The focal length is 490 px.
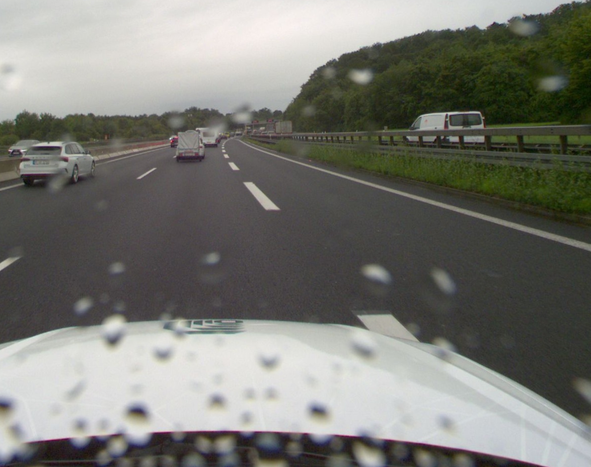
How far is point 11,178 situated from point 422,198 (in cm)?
1414

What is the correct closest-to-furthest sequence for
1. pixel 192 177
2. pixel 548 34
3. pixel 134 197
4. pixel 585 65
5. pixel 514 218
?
pixel 514 218 → pixel 134 197 → pixel 192 177 → pixel 585 65 → pixel 548 34

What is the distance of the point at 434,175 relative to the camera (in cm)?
1464

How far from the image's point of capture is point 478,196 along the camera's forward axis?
40.7ft

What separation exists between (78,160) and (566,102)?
177ft

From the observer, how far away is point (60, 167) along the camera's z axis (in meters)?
14.1

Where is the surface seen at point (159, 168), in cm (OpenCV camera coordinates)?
(-676, -309, 2319)

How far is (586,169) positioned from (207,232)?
686 cm

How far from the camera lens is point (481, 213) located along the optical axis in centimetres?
1011

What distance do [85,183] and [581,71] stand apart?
4870 centimetres

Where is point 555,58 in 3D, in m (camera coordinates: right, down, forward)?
(26.76, -18.69, 55.64)

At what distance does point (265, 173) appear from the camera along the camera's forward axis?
19794 millimetres

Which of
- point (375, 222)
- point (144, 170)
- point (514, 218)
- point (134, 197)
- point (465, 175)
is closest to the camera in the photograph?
point (375, 222)

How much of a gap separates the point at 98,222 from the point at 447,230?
5.79 metres

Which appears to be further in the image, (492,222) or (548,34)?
(548,34)

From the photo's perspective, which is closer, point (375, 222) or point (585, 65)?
point (375, 222)

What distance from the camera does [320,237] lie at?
758 cm

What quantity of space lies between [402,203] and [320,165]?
13568mm

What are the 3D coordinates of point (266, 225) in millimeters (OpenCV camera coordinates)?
(-565, -150, 8385)

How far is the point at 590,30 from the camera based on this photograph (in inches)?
1943

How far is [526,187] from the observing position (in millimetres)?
11336

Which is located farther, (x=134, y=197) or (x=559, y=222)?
(x=134, y=197)

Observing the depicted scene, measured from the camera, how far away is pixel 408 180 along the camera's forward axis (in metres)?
16.4
